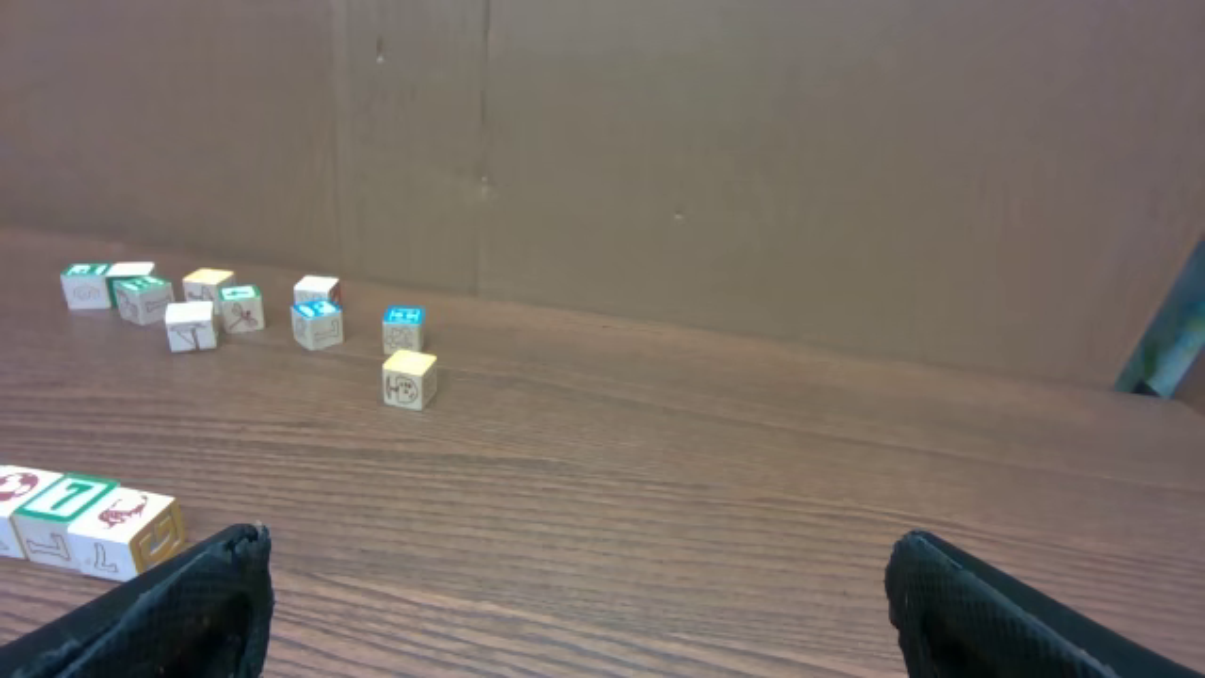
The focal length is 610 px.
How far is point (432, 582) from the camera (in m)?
0.309
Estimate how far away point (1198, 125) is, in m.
0.505
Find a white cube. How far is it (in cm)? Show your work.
Location: (191, 317)
Edge pixels: (188, 301), (193, 348)
Size in the image = √((193 − 188)² + (348 − 301)²) = 47 px
Physical size ≈ 3.8 cm
Depth = focal length × physical size / size in the image = 610 × 3.8 / 47 = 49.3 cm
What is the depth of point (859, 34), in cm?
50.2
